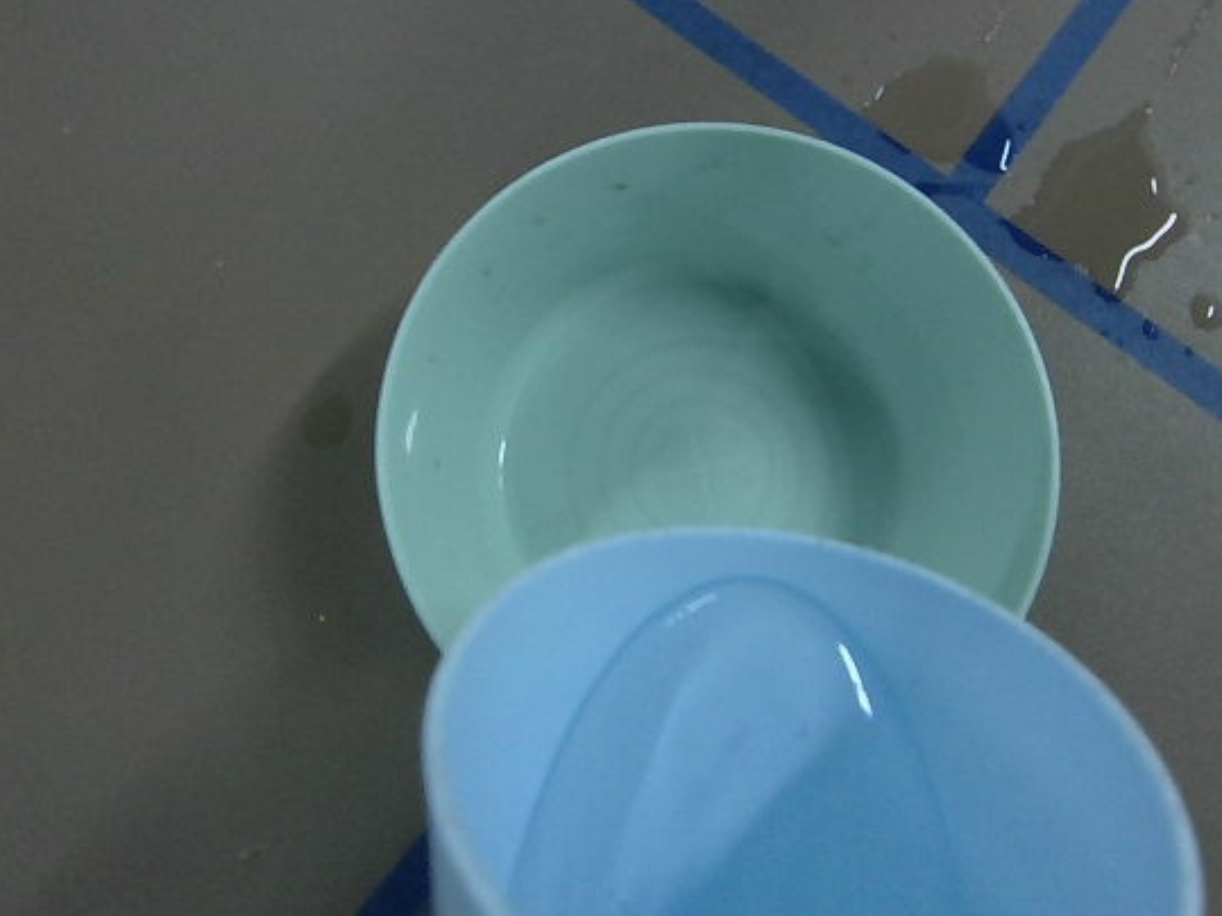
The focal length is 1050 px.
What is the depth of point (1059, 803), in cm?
13.9
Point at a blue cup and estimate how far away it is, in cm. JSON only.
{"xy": [685, 722], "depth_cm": 14.9}
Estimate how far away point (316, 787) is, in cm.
21.3
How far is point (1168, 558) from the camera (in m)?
0.22
